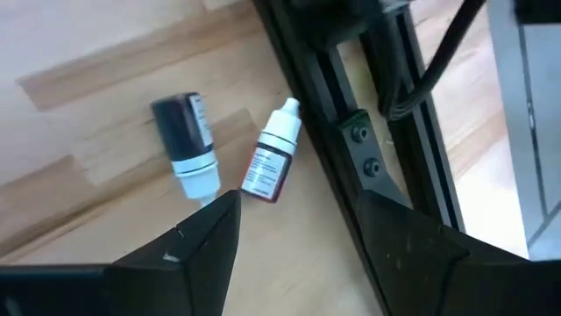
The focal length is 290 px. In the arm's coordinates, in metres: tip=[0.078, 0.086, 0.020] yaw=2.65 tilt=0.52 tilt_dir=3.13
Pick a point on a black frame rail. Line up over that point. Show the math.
Black frame rail: pixel (351, 132)
Going straight down, the gripper lands at: (276, 192)
Offset right in the picture ≈ 0.035 m
Offset up in the picture ≈ 0.028 m
Picture right, in the arm's axes = (cos(yaw), sin(yaw)) = (cos(2.65), sin(2.65)) = (-0.882, 0.472)
Picture up, in the arm's axes = (-sin(yaw), cos(yaw)) = (-0.472, -0.882)
Move = offset right * picture right + offset up * picture up = 0.035 * (-0.882, 0.472) + 0.028 * (-0.472, -0.882) = (-0.044, -0.008) m
Goal = tip + move = (0.078, 0.086) + (-0.044, -0.008) = (0.034, 0.078) m
Distance to move = sqrt((-0.044)^2 + (-0.008)^2) = 0.045 m
Lined up before the move (within 0.02 m)? 0.045 >= 0.02, so no
